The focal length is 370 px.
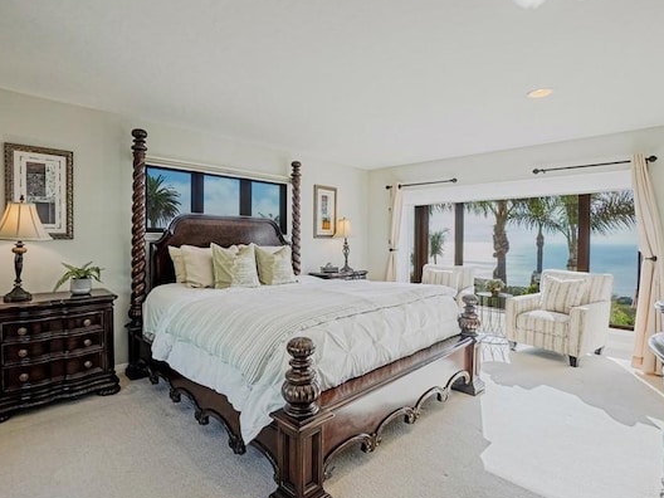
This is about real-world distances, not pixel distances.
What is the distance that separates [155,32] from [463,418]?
327 centimetres

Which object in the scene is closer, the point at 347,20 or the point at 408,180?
the point at 347,20

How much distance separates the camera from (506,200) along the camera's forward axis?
5.58 meters

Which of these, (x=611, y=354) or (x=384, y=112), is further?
(x=611, y=354)

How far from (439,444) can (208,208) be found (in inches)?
129

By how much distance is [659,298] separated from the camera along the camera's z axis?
378 centimetres

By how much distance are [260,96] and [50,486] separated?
2.96 meters

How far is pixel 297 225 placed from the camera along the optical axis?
16.1 feet

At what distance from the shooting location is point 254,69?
8.78ft

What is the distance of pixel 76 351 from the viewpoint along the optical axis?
2.98 metres

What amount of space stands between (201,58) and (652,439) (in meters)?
3.93

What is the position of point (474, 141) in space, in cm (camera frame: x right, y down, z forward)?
(173, -130, 451)

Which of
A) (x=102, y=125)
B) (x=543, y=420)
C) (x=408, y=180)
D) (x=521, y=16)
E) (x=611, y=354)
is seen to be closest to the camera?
(x=521, y=16)

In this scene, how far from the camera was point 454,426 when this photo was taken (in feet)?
8.57

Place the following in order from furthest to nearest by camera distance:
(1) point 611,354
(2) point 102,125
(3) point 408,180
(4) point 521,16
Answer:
(3) point 408,180 > (1) point 611,354 > (2) point 102,125 > (4) point 521,16

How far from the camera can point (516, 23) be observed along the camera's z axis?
6.78 ft

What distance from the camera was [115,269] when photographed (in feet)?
11.8

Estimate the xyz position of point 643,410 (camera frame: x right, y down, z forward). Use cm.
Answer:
(241, 125, 287)

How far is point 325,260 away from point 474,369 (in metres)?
2.96

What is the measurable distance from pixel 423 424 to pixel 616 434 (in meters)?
1.29

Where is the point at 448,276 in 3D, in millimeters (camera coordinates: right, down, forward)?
(1622, 379, 5174)

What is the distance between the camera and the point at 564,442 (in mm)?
2418

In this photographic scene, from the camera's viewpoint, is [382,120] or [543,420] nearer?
[543,420]
